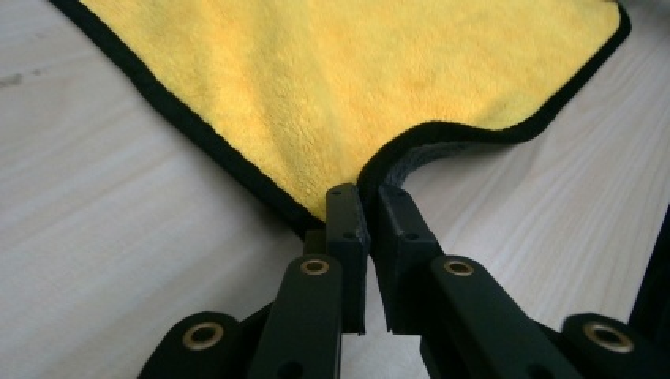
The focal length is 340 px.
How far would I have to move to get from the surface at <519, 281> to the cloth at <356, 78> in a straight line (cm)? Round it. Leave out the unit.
13
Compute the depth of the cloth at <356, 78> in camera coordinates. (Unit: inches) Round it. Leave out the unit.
8
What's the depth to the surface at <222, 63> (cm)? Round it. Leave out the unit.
18
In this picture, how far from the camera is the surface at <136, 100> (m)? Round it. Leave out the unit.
0.16
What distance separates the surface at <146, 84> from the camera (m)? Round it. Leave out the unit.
0.16
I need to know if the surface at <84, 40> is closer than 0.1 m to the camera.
Nope.
